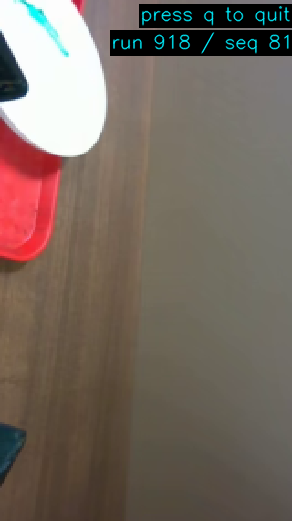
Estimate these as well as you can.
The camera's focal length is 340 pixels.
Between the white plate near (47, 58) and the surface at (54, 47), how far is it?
1.7cm
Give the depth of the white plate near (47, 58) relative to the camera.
36.8cm
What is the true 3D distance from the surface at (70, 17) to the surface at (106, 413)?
52.8cm
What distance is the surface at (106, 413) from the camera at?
51.2cm
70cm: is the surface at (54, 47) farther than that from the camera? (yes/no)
No
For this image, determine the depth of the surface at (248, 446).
50.7cm
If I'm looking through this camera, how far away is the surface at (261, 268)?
54.3cm
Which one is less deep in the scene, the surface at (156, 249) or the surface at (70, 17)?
The surface at (70, 17)
